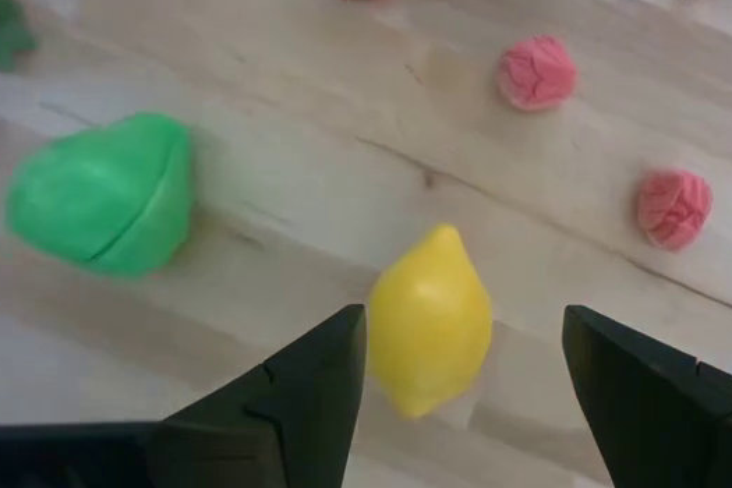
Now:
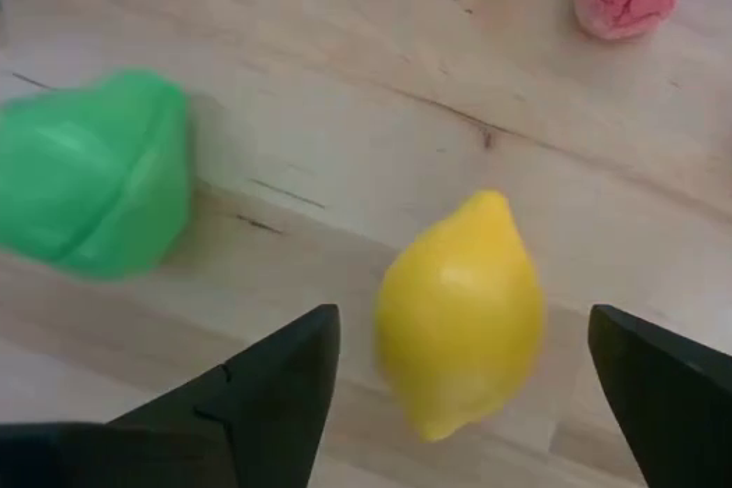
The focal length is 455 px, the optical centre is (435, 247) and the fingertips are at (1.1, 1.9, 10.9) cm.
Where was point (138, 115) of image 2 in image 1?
[154, 152]
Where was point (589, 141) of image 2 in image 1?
[510, 188]
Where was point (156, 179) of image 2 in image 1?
[167, 203]
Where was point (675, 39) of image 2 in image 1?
[576, 113]
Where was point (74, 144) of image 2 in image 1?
[105, 174]
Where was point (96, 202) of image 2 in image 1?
[122, 221]
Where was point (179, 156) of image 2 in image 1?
[184, 185]
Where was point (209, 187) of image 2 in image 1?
[206, 206]
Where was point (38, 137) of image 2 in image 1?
[79, 169]
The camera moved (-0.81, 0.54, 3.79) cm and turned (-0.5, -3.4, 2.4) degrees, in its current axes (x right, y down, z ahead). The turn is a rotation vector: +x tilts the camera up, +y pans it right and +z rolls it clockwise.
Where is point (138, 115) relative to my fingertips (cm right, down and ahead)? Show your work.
Same point in image 1: (154, 152)
Lens distortion: small
Corrected for the turn = (154, 152) rotated by (0.5, 3.4, -2.4) degrees = (186, 162)
Parallax in x = 186 - 138 = 48 px
Pixels from centre = 186 - 435 = -249 px
Depth = (focal length * move right - pixels from centre * move ahead) / parallax = (455 * (-0.81) - (-249) * 3.79) / 48 = (-368.55 - (-943.71)) / 48 = 575.16 / 48 = 12.0 cm
Right of the camera = (x - centre x) * depth / focal length = (138 - 435) * 12.0 / 455 = -7.8 cm
Down from the camera = (y - centre y) * depth / focal length = (115 - 247) * 12.0 / 455 = -3.5 cm
From the fingertips = (right, down, depth) - fingertips = (-7.8, -3.5, 12.0) - (1.1, 1.9, 10.9) = (-8.9, -5.4, 1.1) cm
Between the fingers? no
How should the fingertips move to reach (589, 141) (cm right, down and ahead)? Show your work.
Same point in image 1: (510, 188)
Lens distortion: small
Corrected for the turn = (510, 188) rotated by (0.5, 3.4, -2.4) degrees = (535, 180)
Parallax in x = 535 - 589 = -54 px
Pixels from centre = 535 - 435 = 100 px
Depth = (focal length * move right - pixels from centre * move ahead) / parallax = (455 * (-0.81) - 100 * 3.79) / (-54) = (-368.55 - 379) / (-54) = -747.55 / (-54) = 13.8 cm
Right of the camera = (x - centre x) * depth / focal length = (589 - 435) * 13.8 / 455 = 4.7 cm
Down from the camera = (y - centre y) * depth / focal length = (141 - 247) * 13.8 / 455 = -3.2 cm
From the fingertips = (right, down, depth) - fingertips = (4.7, -3.2, 13.8) - (1.1, 1.9, 10.9) = (3.6, -5.1, 2.9) cm
Between the fingers? no
